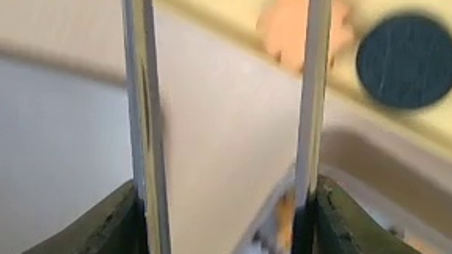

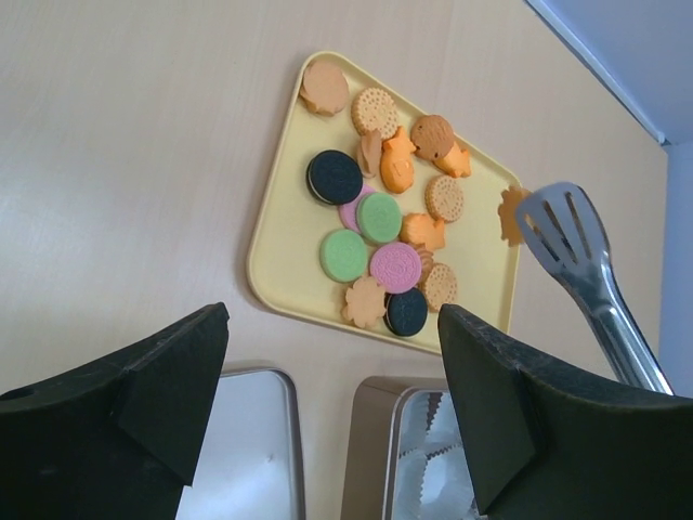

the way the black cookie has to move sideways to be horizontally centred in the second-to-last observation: left.
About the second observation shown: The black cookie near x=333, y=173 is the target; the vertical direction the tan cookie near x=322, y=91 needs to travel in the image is down.
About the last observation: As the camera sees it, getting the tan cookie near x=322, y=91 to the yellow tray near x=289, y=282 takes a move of 2.6 cm to the left, 15.5 cm down and 1.1 cm back.
